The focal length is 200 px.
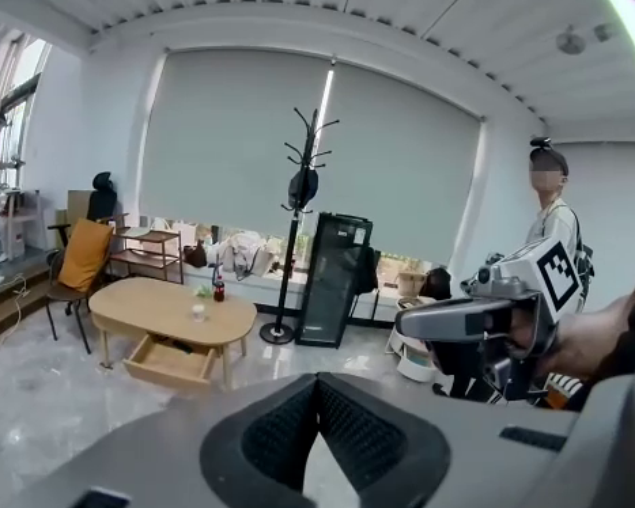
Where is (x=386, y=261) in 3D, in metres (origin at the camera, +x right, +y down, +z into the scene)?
(0.758, 0.077, 2.187)

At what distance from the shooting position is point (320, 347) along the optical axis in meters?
1.606

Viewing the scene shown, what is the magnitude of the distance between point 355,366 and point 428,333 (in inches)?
61.38

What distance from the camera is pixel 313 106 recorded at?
170.7cm

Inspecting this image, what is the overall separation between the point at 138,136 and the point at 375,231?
102.20 inches

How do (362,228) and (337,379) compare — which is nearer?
(337,379)

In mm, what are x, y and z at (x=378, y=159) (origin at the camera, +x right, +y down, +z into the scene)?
(578, -899, 1830)

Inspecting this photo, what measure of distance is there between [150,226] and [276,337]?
6.451 ft

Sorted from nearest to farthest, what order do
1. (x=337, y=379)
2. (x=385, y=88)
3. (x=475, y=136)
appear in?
1. (x=337, y=379)
2. (x=385, y=88)
3. (x=475, y=136)

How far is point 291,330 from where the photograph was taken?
173.7 cm

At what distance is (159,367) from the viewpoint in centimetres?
69.9

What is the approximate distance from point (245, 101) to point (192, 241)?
1.641 metres

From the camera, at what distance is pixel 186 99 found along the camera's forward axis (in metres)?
1.578

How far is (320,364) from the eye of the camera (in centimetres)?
142.6

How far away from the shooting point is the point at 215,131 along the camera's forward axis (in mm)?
1692

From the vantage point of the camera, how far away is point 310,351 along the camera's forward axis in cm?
155.5

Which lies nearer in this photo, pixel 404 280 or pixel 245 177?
pixel 245 177

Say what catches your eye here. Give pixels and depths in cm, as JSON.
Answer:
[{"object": "table", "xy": [154, 309], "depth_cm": 90.6}]
